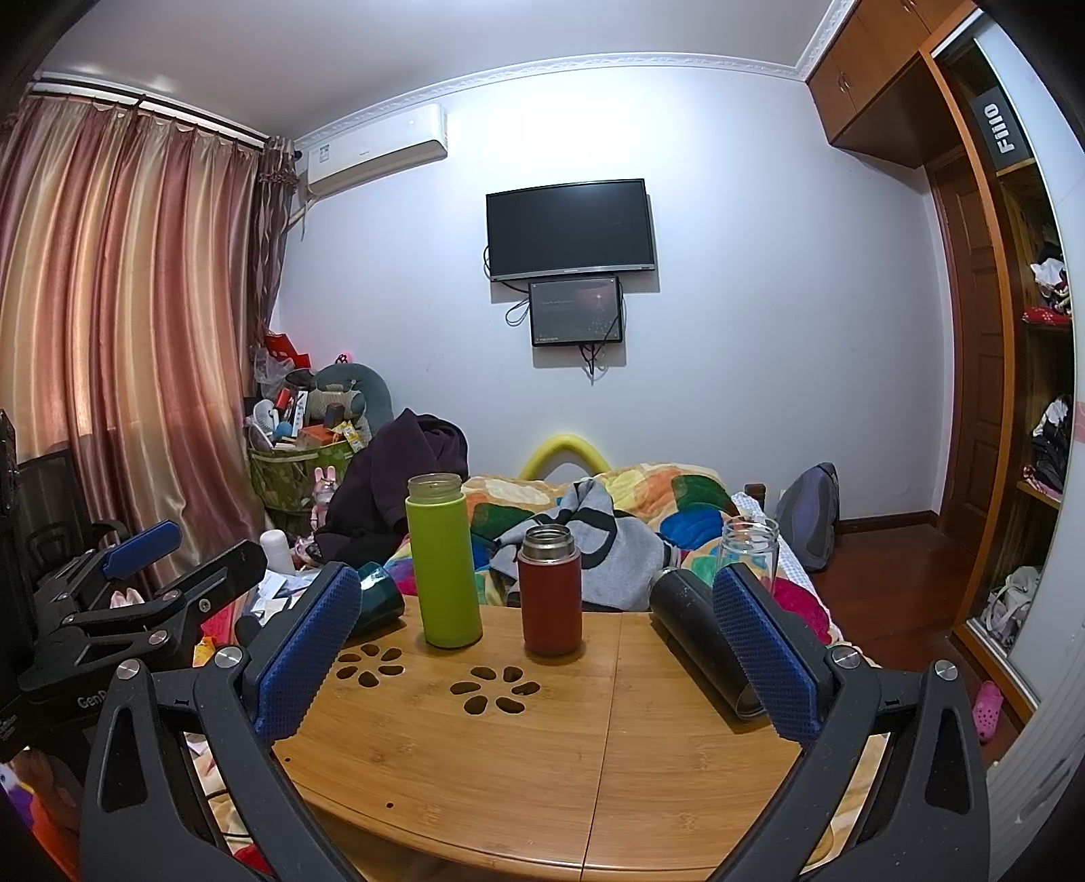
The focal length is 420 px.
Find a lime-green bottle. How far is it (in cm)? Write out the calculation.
Pixel: (439, 528)
Endpoints: (412, 564), (472, 557)
Span in pixels = sqrt((472 - 412)^2 + (564 - 557)^2) = 60 px
Physical span: about 6.1 cm
Distance from the camera = focal length * physical span / span in pixels = 420 * 6.1 / 60 = 42.7 cm
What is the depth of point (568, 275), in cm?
175.1
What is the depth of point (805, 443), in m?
1.707
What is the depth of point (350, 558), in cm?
88.8
